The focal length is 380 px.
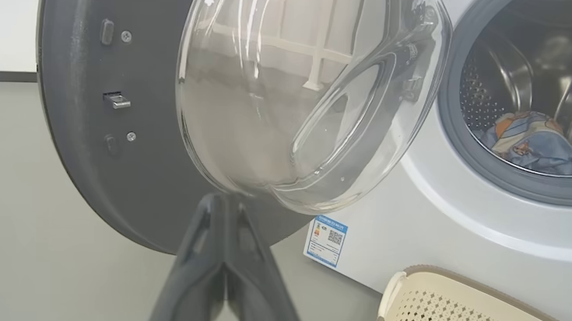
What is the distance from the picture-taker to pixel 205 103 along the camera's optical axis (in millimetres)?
291

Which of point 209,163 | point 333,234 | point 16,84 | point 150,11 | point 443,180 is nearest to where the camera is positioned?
point 150,11

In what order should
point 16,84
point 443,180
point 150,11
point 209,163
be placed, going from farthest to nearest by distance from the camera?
point 16,84
point 443,180
point 209,163
point 150,11

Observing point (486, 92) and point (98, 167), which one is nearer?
point (98, 167)

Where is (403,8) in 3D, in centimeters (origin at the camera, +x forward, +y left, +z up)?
(34.1, -10.3, 13.4)

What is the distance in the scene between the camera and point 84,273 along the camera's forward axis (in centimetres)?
67.1

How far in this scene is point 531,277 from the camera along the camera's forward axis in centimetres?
60.5

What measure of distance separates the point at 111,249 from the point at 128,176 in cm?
51.6

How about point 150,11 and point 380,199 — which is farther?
point 380,199

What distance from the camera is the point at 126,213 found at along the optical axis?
12.17 inches

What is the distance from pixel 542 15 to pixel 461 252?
1.589 ft

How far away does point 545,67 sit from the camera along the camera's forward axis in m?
0.816

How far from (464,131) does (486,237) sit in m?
0.164

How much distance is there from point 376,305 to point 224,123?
0.583 m

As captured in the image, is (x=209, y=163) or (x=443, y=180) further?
(x=443, y=180)

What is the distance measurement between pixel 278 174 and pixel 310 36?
118 mm

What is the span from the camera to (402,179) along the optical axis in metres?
0.639

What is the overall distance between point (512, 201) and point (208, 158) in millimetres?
485

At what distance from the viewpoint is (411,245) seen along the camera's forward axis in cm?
68.0

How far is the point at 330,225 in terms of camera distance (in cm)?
74.7

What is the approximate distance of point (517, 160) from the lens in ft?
2.299

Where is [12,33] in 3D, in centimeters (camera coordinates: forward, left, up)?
(115.1, 92.6, 43.1)

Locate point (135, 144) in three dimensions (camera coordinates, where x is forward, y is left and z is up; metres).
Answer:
(0.283, 0.116, 0.011)
